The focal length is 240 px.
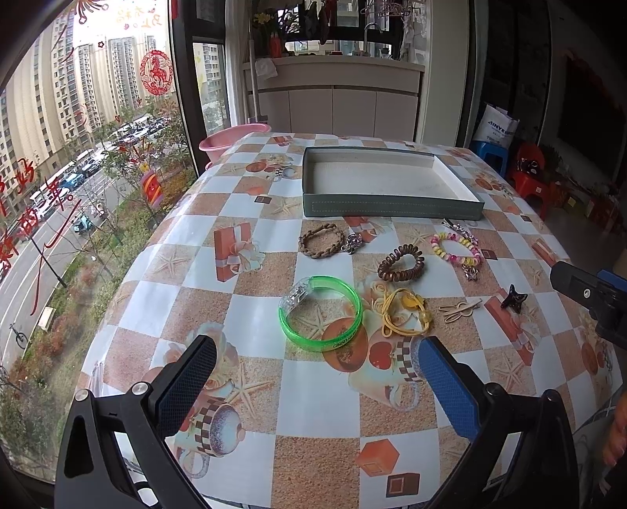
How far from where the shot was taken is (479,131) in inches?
48.29

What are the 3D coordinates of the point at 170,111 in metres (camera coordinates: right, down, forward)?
(-0.721, -0.774, 0.849)

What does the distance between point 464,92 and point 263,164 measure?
150.0 centimetres

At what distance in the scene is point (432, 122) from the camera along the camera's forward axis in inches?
48.34

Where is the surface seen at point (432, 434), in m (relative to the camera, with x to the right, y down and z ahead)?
(0.092, 0.131, 0.140)

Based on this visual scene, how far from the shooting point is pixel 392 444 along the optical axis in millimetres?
140

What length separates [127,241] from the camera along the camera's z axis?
769 millimetres

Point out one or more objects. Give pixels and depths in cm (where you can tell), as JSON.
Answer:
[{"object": "yellow hair tie", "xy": [404, 317]}, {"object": "pink-yellow beaded bracelet", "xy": [457, 249]}, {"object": "gold clip", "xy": [459, 309], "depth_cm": 21.8}, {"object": "brown braided bracelet", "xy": [321, 241]}, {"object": "green bangle", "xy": [321, 319]}, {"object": "pink basin", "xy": [233, 139]}]

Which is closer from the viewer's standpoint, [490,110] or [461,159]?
[461,159]

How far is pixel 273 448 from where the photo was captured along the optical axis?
141mm

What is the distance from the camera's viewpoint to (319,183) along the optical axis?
15.82 inches

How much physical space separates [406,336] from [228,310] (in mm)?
171

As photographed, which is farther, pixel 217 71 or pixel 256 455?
pixel 217 71

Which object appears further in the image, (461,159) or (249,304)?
(461,159)

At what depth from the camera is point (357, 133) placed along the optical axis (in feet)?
4.85

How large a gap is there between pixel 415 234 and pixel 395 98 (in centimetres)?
147.6

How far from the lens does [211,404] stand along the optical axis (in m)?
0.16

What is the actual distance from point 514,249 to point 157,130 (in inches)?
51.33
